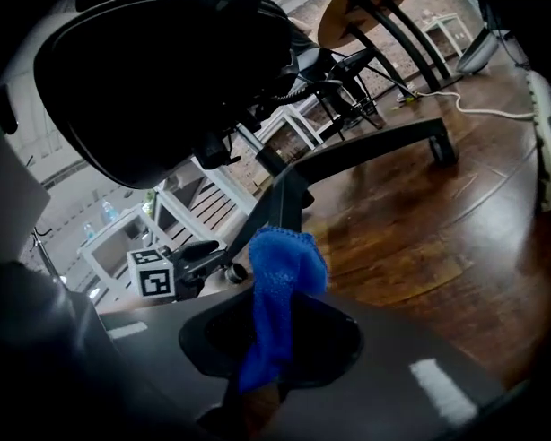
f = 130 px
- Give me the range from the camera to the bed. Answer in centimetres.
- not found
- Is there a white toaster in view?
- nope
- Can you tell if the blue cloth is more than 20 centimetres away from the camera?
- nope
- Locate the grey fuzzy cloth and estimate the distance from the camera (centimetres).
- not in the image
